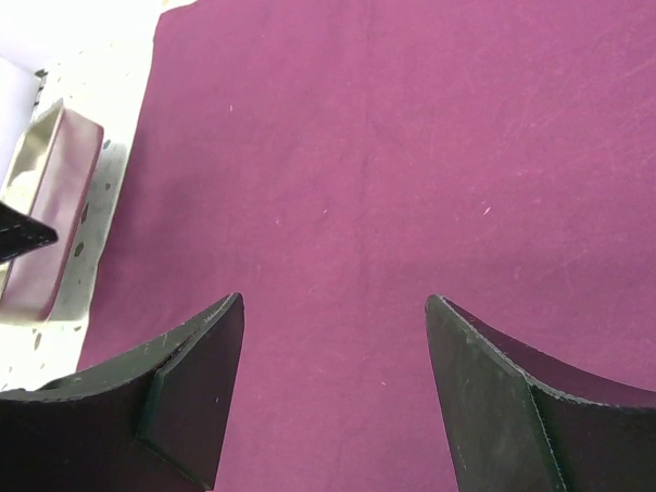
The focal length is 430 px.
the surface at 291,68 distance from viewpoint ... 38.8 cm
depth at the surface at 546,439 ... 6.2 cm
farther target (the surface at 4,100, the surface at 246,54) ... The surface at 4,100
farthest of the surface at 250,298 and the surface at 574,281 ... The surface at 250,298
